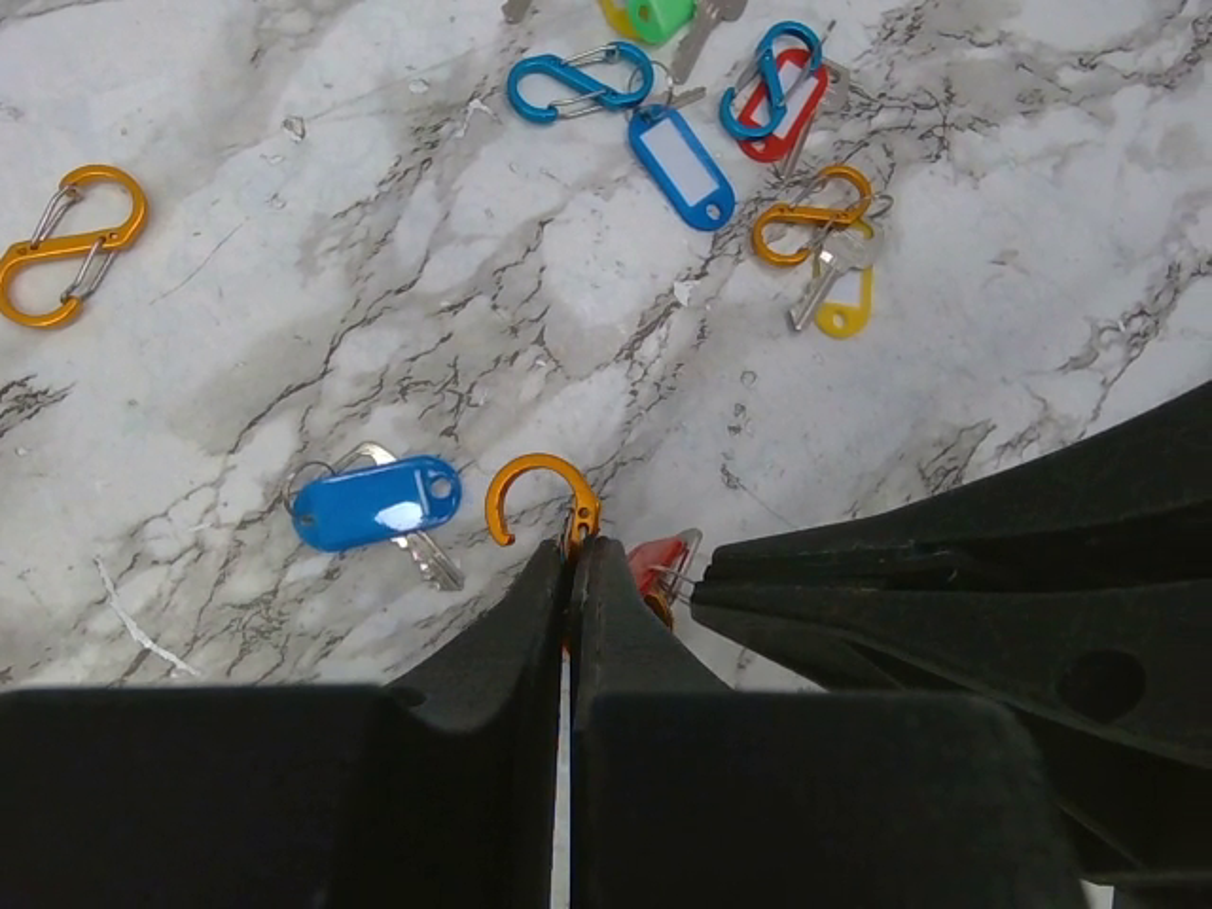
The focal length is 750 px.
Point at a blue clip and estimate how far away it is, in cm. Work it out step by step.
Pixel: (595, 95)
Edge pixels: (507, 97), (652, 68)
Size in the image = √((652 - 507)² + (97 - 68)²) = 148 px
True size ≈ 5.2 cm
Depth = focal length · true size / size in the image = 750 · 5.2 / 148 = 26.4 cm
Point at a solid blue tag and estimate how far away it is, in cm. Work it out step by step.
Pixel: (368, 506)
Edge pixels: (293, 523), (460, 485)
Size in the image = √((460 - 293)² + (523 - 485)²) = 171 px
True size ≈ 4.8 cm
Depth = focal length · true size / size in the image = 750 · 4.8 / 171 = 21.1 cm
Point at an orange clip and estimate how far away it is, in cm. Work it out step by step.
Pixel: (44, 247)
Edge pixels: (14, 318), (126, 173)
Size in the image = √((126 - 14)² + (318 - 173)²) = 183 px
True size ≈ 5.1 cm
Depth = focal length · true size / size in the image = 750 · 5.1 / 183 = 20.9 cm
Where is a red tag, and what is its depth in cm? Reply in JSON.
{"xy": [767, 150], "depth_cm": 26.6}
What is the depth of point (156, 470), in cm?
20.9
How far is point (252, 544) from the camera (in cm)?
21.3
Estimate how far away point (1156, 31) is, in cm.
32.4
